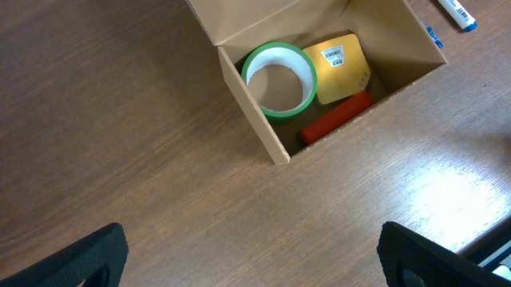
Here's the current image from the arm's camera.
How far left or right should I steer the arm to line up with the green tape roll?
right by 2.6 centimeters
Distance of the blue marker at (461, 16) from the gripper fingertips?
approximately 43.9 centimeters
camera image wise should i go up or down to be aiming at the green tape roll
up
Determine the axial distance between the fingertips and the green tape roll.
approximately 26.3 centimeters
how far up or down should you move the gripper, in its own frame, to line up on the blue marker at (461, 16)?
up by 7.5 centimeters
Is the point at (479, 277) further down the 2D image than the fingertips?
yes
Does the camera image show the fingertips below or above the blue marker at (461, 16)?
below
